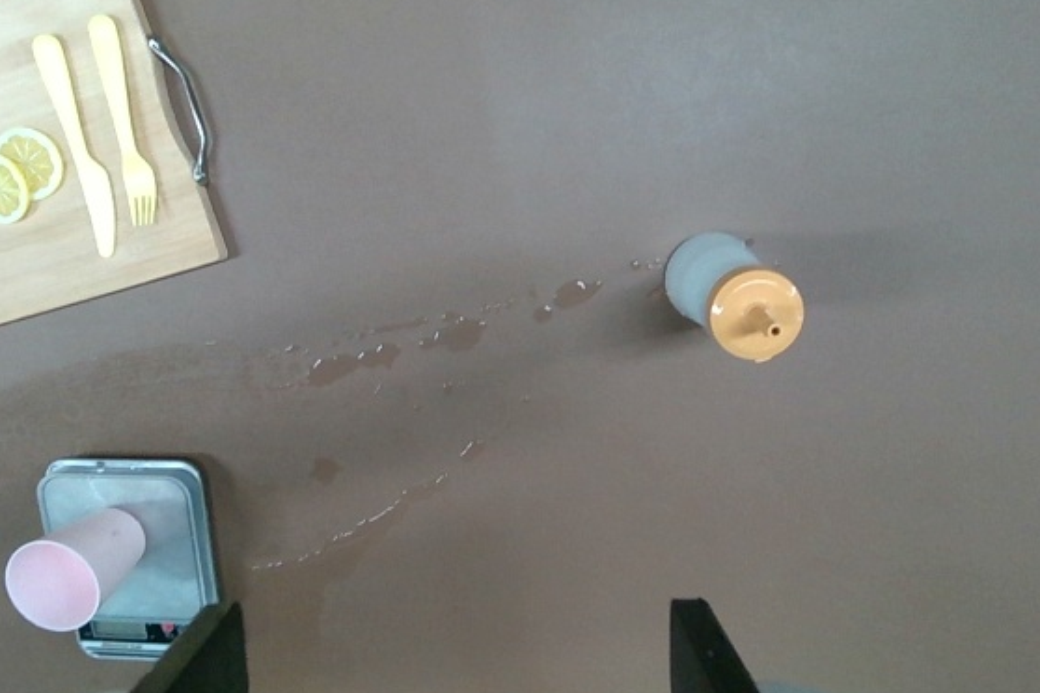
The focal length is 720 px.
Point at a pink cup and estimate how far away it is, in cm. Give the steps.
Position in the image: (66, 572)
Endpoints: (60, 530), (96, 607)
Size in pixels = √((96 - 60)² + (607 - 530)²) = 85 px
Actual size ≈ 6.7 cm
Distance from the camera = focal length × actual size / size in pixels = 720 × 6.7 / 85 = 56.8 cm
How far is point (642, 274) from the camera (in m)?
0.575
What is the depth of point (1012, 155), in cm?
52.7
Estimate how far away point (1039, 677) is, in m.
0.620
